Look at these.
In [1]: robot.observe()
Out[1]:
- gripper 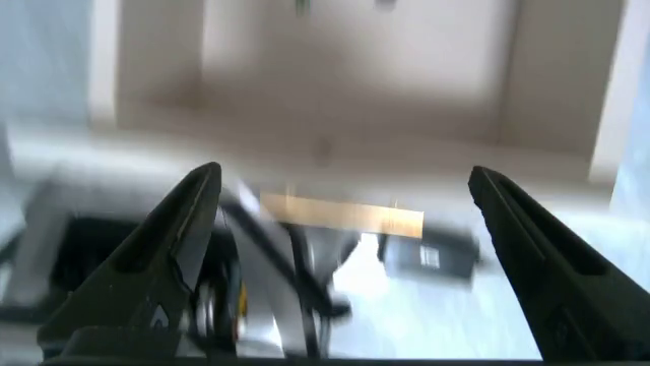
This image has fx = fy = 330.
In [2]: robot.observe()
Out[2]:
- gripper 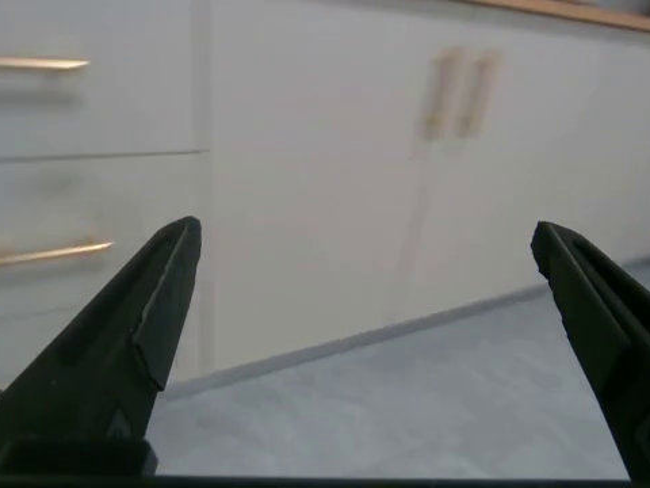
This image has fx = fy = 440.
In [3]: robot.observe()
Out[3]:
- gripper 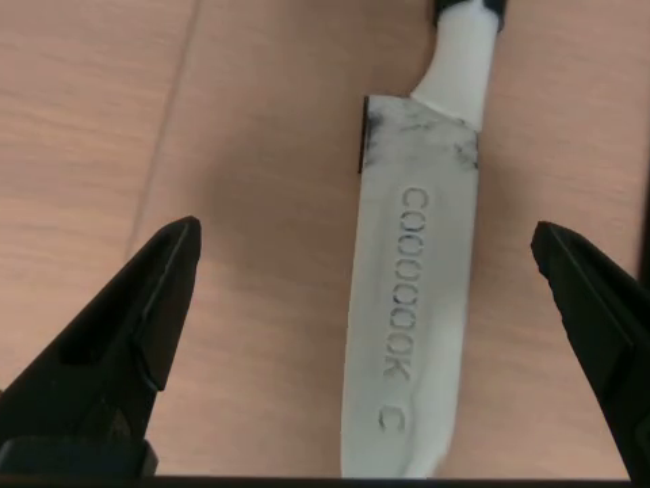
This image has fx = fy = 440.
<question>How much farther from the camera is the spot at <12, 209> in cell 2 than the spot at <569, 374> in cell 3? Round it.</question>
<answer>33 cm</answer>
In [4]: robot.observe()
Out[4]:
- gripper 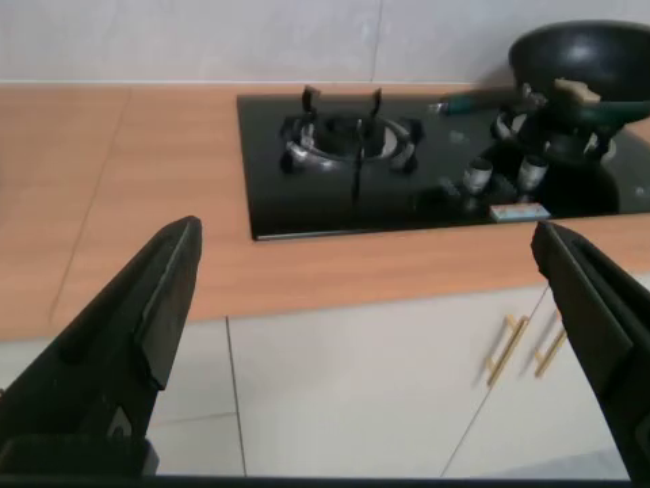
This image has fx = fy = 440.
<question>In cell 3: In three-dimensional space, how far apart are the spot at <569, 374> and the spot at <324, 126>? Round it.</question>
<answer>around 14 cm</answer>
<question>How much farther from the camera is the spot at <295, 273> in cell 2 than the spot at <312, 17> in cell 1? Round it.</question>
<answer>45 cm</answer>
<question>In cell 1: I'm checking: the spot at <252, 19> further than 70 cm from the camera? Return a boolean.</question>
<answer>false</answer>
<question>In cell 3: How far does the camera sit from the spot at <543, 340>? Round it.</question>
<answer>around 17 cm</answer>
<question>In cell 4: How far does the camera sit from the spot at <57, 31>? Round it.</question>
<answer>around 70 cm</answer>
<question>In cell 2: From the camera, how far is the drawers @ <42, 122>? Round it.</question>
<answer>around 46 cm</answer>
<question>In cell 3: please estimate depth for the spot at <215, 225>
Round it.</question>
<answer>around 17 cm</answer>
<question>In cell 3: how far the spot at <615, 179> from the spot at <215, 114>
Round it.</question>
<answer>around 16 cm</answer>
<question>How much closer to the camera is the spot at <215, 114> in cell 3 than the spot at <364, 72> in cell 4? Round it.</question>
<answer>68 cm</answer>
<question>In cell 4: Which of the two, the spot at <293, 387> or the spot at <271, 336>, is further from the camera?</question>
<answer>the spot at <293, 387></answer>
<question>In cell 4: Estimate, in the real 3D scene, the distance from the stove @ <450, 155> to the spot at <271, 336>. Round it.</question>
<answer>around 37 cm</answer>
